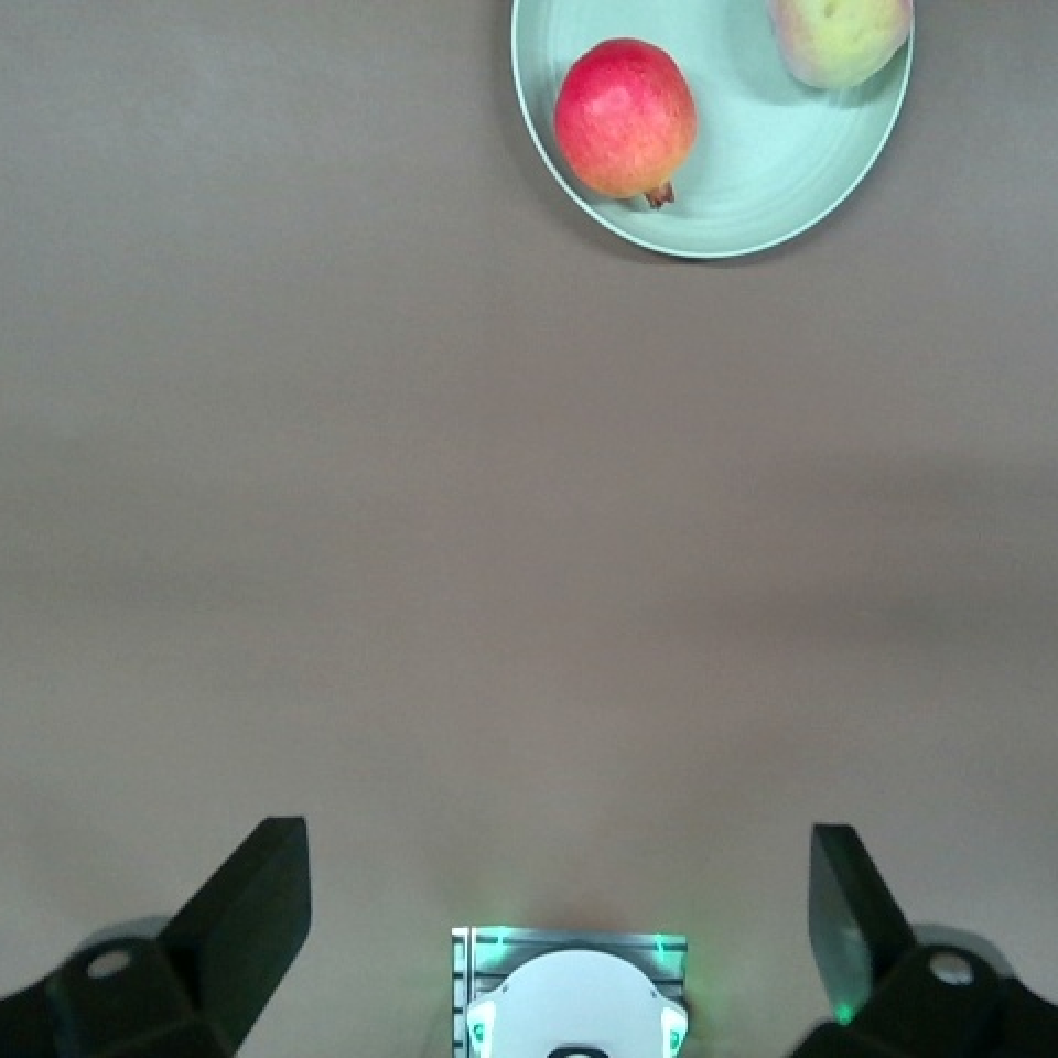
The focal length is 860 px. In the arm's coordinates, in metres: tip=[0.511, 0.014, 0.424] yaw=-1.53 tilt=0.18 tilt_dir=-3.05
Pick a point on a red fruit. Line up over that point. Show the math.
Red fruit: pixel (624, 115)
Going straight down, the gripper lands at: (593, 436)
Gap right in the image ≈ 0.019 m
Gap up in the image ≈ 0.183 m
Image right, in the arm's axes = (cos(yaw), sin(yaw)) = (cos(-1.53), sin(-1.53)) = (0.041, -0.999)
Image up, in the arm's axes = (-sin(yaw), cos(yaw)) = (0.999, 0.041)
Move = gap right × image right + gap up × image up = 0.019 × (0.041, -0.999) + 0.183 × (0.999, 0.041) = (0.184, -0.011) m
Goal = tip + move = (0.511, 0.014) + (0.184, -0.011) = (0.695, 0.003) m
Length of the move = √(0.184² + (-0.011)²) = 0.184 m
Already lined up (within 0.02 m)? 0.184 ≥ 0.02, so no
